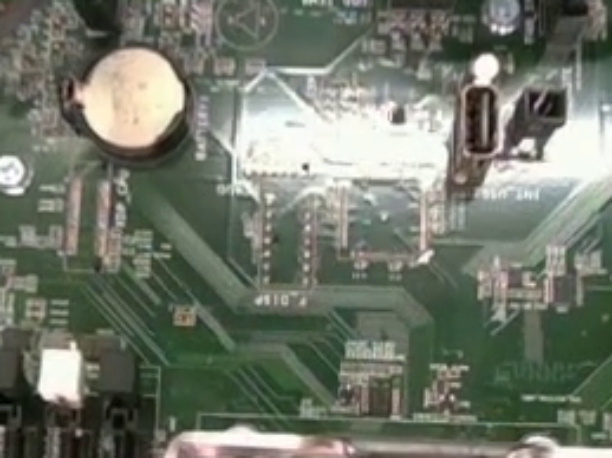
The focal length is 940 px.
### Estimate the camera's range to point (43, 385). In cm, please. Tell me briefly.
Somewhere near 15.8 cm.

### How far does point (138, 166) lie from the point of view of this shot (cm)? Answer in a sentence.
It's 18.6 cm away.

### Let me know the depth of point (239, 381). In cm, please. Tell me briefly.
Depth: 17.5 cm.

### Quick one: depth of point (426, 86) (cm)? Answer in a sentence.
Point (426, 86) sits about 18.8 cm away.

### What's the camera depth reading for point (209, 369) (cm)? Tell me briefly.
Approximately 17.6 cm.

### Along the viewing direction, how far away is point (357, 282) (cm)? Tell me briefly.
17.9 cm from the camera.

